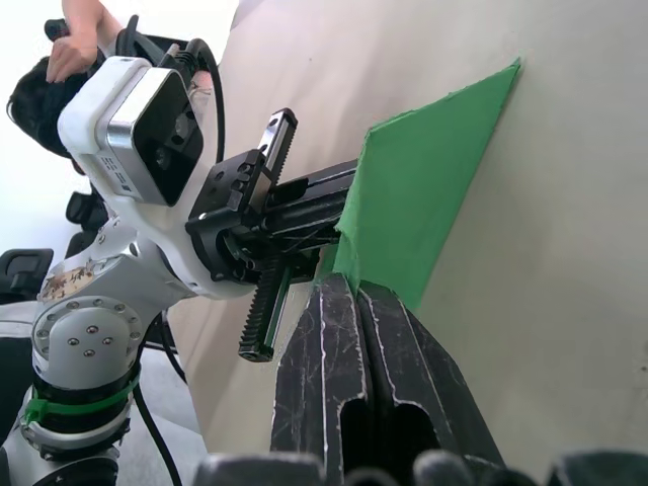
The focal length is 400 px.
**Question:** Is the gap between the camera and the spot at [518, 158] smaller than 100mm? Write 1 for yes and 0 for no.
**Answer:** 0

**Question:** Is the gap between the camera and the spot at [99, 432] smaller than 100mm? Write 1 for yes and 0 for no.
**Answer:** 0

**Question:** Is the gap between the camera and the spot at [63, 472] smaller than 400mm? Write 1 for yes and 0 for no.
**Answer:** 1

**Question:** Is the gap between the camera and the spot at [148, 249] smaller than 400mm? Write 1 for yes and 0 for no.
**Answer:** 1

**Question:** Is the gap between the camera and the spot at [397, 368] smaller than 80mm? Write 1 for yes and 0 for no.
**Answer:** 1

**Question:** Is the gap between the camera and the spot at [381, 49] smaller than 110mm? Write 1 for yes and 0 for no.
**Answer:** 0

